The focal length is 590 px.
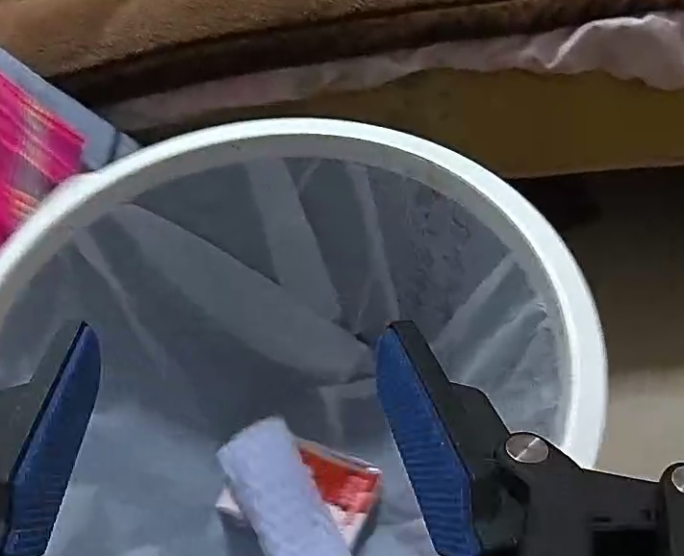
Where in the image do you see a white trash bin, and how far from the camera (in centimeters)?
(564, 282), 20.0 centimeters

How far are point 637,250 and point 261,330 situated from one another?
72.3 cm

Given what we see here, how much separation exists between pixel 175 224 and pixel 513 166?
43.0cm

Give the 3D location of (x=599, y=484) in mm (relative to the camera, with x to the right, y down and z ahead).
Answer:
(40, 32, 81)

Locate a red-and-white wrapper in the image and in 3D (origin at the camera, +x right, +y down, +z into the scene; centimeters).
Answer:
[347, 484], at (0.6, 10.2, 28.2)

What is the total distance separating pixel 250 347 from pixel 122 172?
0.427 ft

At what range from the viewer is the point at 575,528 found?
0.226 ft

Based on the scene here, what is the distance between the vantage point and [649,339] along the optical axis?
752 mm

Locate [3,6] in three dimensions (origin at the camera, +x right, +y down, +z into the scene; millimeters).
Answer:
(-384, -309, 549)

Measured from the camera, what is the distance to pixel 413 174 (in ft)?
0.84

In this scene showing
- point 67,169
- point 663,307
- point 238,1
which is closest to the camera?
point 67,169

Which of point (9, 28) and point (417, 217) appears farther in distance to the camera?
point (9, 28)

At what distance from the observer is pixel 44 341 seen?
0.785 ft

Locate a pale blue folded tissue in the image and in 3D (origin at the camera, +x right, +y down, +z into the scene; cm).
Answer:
(304, 522), at (-1.3, 11.0, 25.1)

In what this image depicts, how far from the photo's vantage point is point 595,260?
2.766 feet

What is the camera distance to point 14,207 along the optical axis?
32.0 cm

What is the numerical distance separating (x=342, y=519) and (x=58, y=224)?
191 millimetres

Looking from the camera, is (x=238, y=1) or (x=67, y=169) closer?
(x=67, y=169)

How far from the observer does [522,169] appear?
612mm

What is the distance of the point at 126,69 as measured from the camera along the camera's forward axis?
49.1 cm
